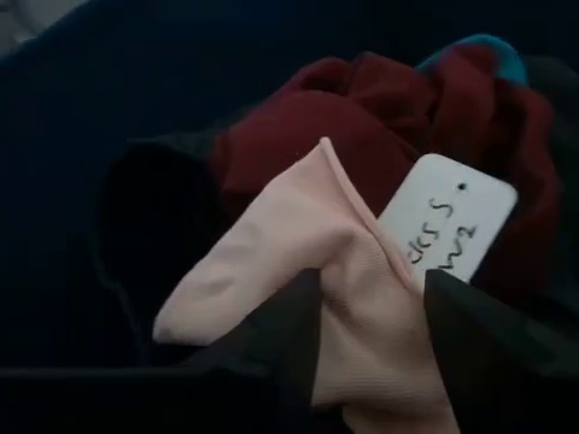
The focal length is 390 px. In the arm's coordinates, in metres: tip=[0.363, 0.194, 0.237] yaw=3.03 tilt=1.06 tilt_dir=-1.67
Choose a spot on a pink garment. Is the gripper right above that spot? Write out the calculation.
Pink garment: pixel (351, 288)
Where the gripper would land: (375, 289)
Offset right in the picture ≈ -0.006 m
Offset up in the picture ≈ -0.001 m
Picture right, in the arm's axes = (cos(yaw), sin(yaw)) = (cos(3.03), sin(3.03)) = (-0.994, 0.111)
Picture up, in the arm's axes = (-sin(yaw), cos(yaw)) = (-0.111, -0.994)
Move = offset right × picture right + offset up × picture up = -0.006 × (-0.994, 0.111) + (-0.001) × (-0.111, -0.994) = (0.006, 0.000) m
Target = tip + move = (0.363, 0.194) + (0.006, 0.000) = (0.369, 0.194) m
Length of the move = √(0.006² + 0.000²) = 0.006 m
Lined up (within 0.02 m)? 0.006 < 0.02, so yes
